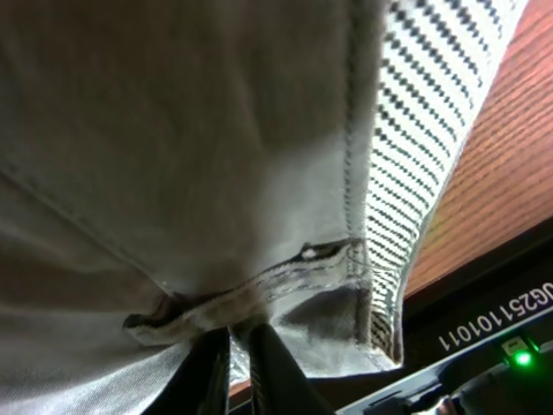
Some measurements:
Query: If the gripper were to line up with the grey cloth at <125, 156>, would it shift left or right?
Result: left
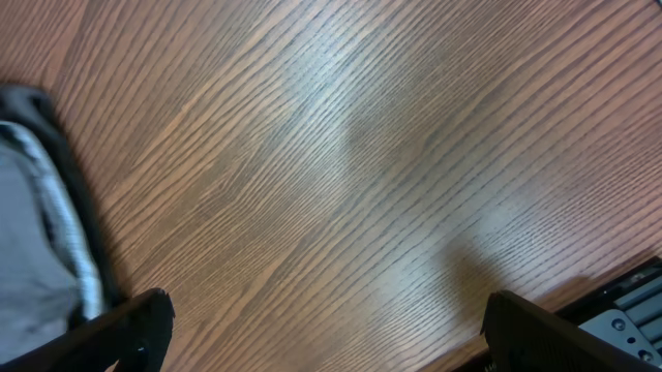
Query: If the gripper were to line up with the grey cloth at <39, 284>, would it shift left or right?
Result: left
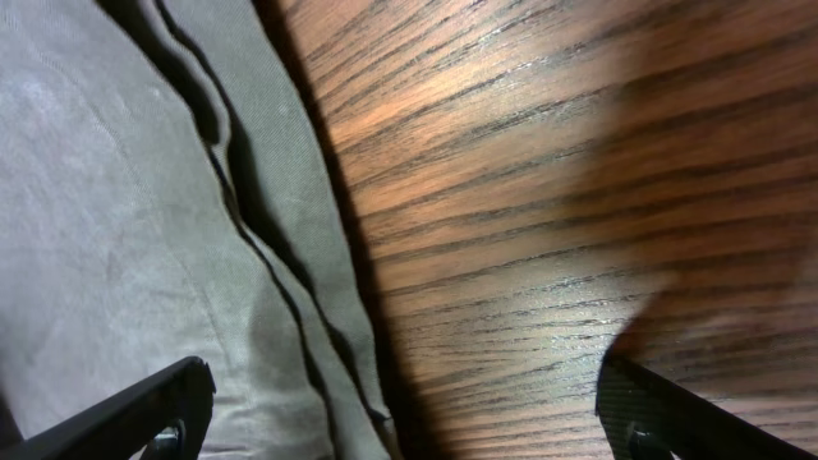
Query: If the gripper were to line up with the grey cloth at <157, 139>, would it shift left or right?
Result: left
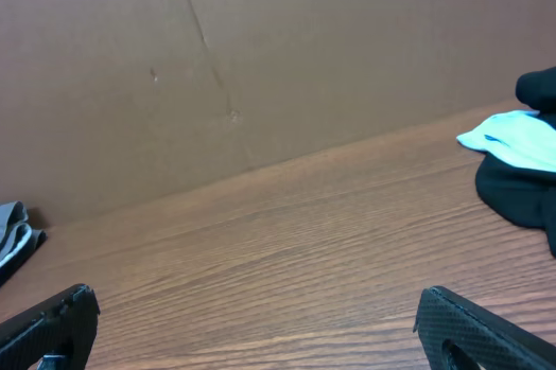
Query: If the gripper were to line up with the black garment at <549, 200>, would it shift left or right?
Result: right
